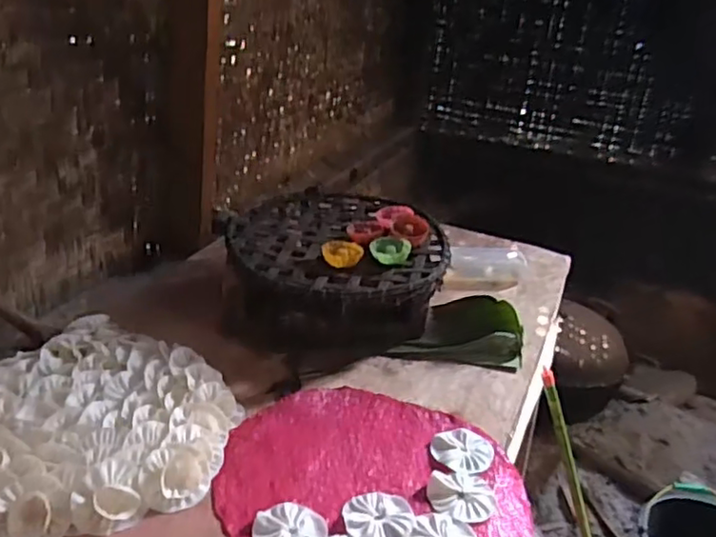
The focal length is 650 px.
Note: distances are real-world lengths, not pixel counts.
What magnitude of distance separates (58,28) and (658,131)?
197.0cm

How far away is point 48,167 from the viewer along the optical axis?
1.08 metres

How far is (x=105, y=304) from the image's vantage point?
1180 mm

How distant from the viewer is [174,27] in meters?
1.18

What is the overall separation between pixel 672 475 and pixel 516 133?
1321 millimetres

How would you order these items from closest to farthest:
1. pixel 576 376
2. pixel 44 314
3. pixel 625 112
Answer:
pixel 44 314 → pixel 576 376 → pixel 625 112

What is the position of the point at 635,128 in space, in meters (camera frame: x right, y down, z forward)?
(0.979, -0.495, 2.279)

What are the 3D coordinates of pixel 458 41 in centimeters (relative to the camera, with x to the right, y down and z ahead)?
(38.3, -86.7, 246.6)

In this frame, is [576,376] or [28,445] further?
[576,376]

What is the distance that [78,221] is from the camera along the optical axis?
1169 mm

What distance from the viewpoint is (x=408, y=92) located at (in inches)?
102.55

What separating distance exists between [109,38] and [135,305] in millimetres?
462

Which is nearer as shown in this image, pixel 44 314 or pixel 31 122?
pixel 31 122

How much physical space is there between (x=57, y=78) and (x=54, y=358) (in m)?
0.46

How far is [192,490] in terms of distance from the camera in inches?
27.91

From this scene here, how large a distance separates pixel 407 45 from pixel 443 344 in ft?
5.89

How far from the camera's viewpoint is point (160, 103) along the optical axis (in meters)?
1.23

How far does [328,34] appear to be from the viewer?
1.79 metres

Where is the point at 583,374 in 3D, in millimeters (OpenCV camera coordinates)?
(660, 311, 1895)

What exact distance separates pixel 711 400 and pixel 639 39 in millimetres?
1334

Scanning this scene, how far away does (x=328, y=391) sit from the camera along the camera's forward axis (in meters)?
0.90

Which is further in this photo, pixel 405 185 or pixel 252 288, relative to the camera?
pixel 405 185

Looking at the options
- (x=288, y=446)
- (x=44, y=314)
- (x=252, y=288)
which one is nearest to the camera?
(x=288, y=446)
